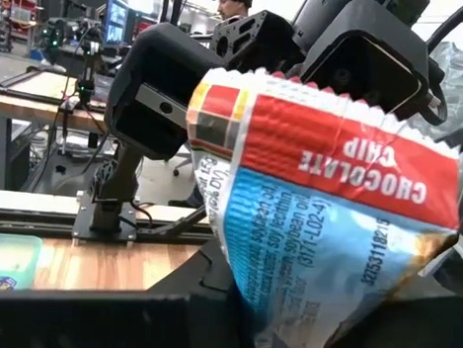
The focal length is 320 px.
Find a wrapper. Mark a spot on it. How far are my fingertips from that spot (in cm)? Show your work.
Where the fingertips would meet: pixel (283, 229), depth ≈ 11.0 cm
Wrapper: pixel (334, 216), depth ≈ 5.4 cm
Ahead = object depth - fingertip depth = 5.4 - 11.0 = -5.6 cm
Right of the fingertips ≈ 0.3 cm
Down from the fingertips ≈ -1.2 cm
Straight-line distance = sqrt(ahead^2 + right^2 + down^2) = sqrt((-5.6)^2 + 0.3^2 + (-1.2)^2) = 5.7 cm
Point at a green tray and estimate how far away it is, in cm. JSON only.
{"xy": [2, 254], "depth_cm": 56.0}
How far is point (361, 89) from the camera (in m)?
0.155
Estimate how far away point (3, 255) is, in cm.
55.9
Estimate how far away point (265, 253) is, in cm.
5.6
